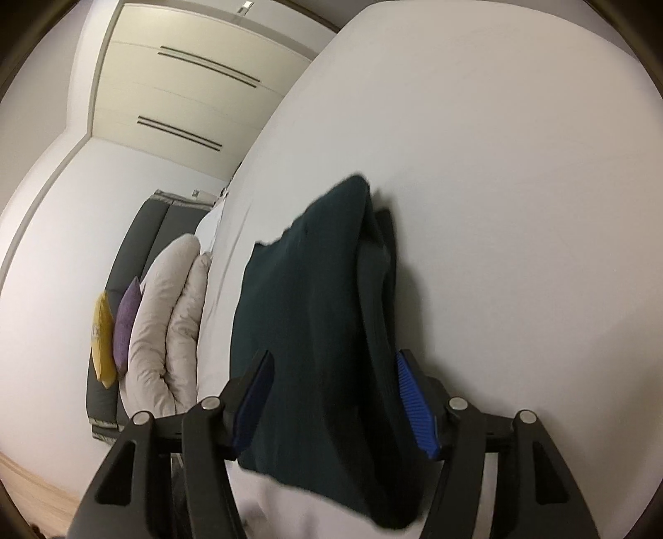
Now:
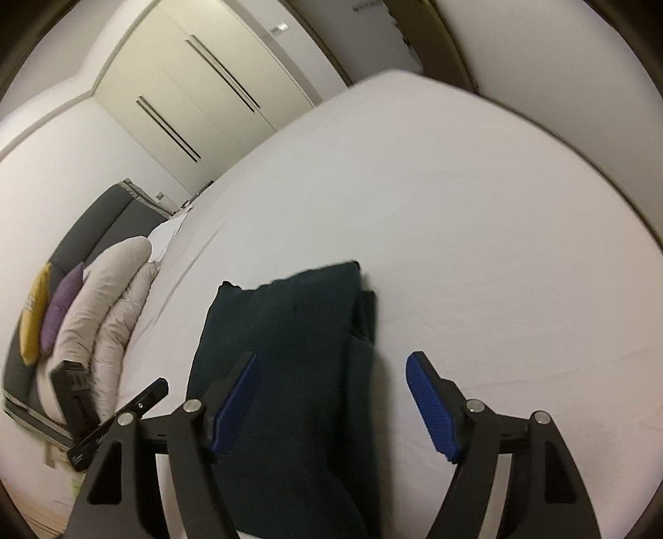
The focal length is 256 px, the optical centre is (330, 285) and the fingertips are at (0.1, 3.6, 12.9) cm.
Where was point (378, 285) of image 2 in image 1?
[390, 199]
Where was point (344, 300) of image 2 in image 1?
[352, 212]
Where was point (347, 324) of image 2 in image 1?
[357, 234]
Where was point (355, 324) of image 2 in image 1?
[368, 234]
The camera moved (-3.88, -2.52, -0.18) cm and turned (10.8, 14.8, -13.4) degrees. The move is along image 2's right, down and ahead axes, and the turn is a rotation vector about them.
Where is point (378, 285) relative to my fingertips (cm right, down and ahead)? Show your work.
Same point in image 1: (390, 199)
Lens distortion: small
With the camera's turn undone = (390, 199) rotated by (-10.8, -14.8, 13.4) degrees = (334, 259)
Parallax in x = 334 - 378 = -44 px
Pixels from centre = 334 - 330 = 4 px
Depth = (focal length · move right - pixels from centre · move ahead) / parallax = (256 · (-3.88) - 4 · (-0.18)) / (-44) = (-993.28 - (-0.72)) / (-44) = -992.56 / (-44) = 22.6 cm
Right of the camera = (x - centre x) · depth / focal length = (378 - 330) · 22.6 / 256 = 4.2 cm
Down from the camera = (y - centre y) · depth / focal length = (285 - 285) · 22.6 / 256 = 0.0 cm
From the fingertips = (right, down, depth) - fingertips = (4.2, 0.0, 22.6) - (0.1, 3.6, 12.9) = (4.1, -3.6, 9.7) cm
Between the fingers? no
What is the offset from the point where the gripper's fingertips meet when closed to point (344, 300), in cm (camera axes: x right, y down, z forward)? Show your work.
Same point in image 1: (352, 212)
Lens distortion: small
With the camera's turn undone = (352, 212) rotated by (-10.8, -14.8, 13.4) degrees = (297, 261)
Parallax in x = 297 - 344 = -47 px
Pixels from centre = 297 - 330 = -33 px
Depth = (focal length · move right - pixels from centre · move ahead) / parallax = (256 · (-3.88) - (-33) · (-0.18)) / (-47) = (-993.28 - 5.94) / (-47) = -999.22 / (-47) = 21.3 cm
Right of the camera = (x - centre x) · depth / focal length = (344 - 330) · 21.3 / 256 = 1.2 cm
Down from the camera = (y - centre y) · depth / focal length = (300 - 285) · 21.3 / 256 = 1.2 cm
From the fingertips = (right, down, depth) - fingertips = (1.2, 1.2, 21.3) - (0.1, 3.6, 12.9) = (1.1, -2.4, 8.4) cm
Between the fingers? no
